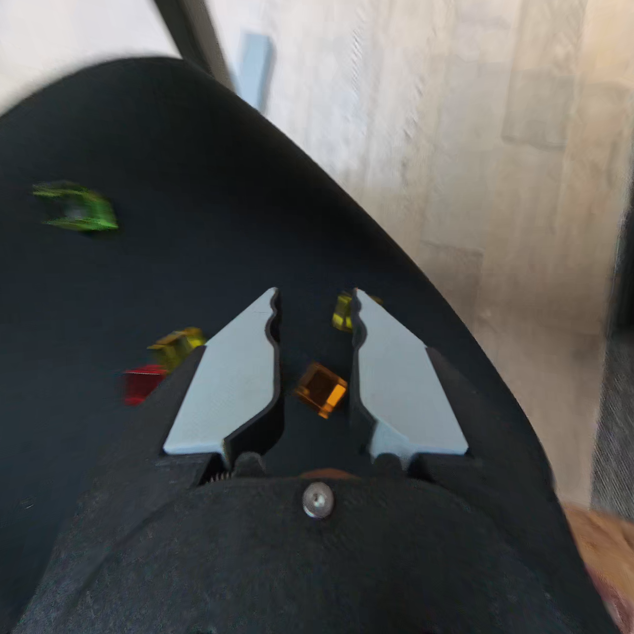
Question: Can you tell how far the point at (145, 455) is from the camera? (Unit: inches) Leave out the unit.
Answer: 2.4

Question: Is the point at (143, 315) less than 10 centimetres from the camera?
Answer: no

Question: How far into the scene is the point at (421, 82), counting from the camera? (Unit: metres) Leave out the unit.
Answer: 0.688

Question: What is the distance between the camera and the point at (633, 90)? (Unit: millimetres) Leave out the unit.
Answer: 690

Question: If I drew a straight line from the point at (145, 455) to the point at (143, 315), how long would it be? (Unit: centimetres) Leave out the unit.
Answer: 17.4

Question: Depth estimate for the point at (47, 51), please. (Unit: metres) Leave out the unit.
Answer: 0.687

